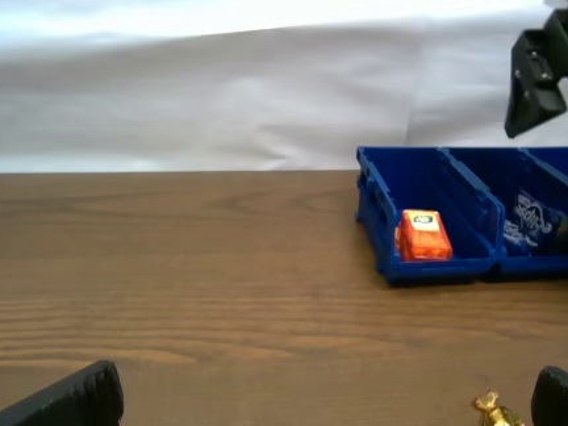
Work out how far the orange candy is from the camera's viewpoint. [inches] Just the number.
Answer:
15.3
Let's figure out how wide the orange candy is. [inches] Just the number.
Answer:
1.8
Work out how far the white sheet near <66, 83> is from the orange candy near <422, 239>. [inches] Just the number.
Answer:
18.4
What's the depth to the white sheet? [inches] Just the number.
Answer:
20.6
